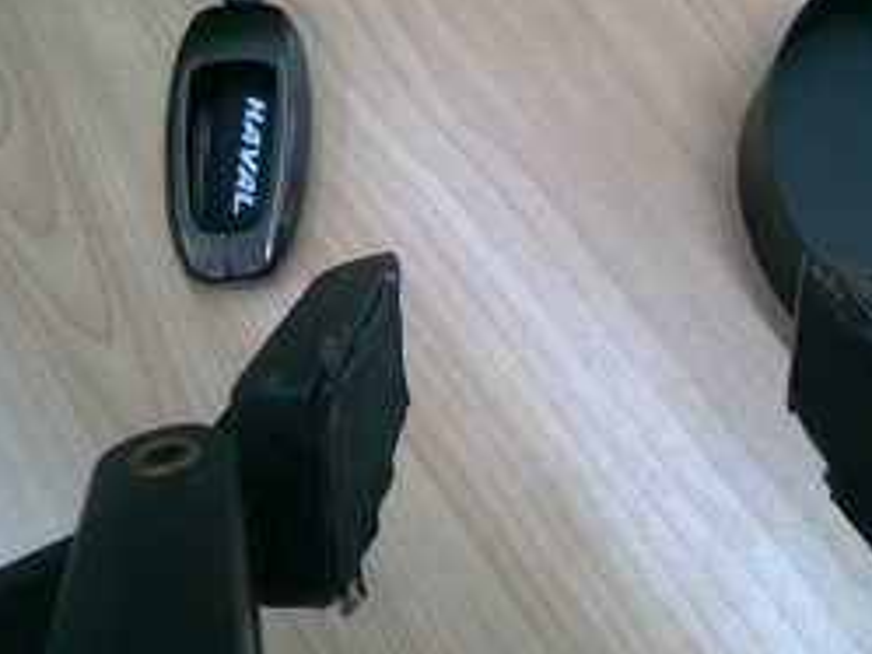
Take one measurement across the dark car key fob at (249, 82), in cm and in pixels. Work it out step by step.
Physical size ≈ 3.8 cm
Edge pixels: (173, 82), (306, 82)
Apparent size = 306 - 173 = 133 px
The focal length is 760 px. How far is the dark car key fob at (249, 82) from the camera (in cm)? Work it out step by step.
Depth = focal length · physical size / apparent size = 760 · 3.8 / 133 = 21.7 cm
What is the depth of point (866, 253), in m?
0.23
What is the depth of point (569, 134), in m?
0.24
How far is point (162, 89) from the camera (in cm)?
24.2
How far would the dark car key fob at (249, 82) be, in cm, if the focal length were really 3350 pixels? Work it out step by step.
Depth = focal length · physical size / apparent size = 3350 · 3.8 / 133 = 95.7 cm
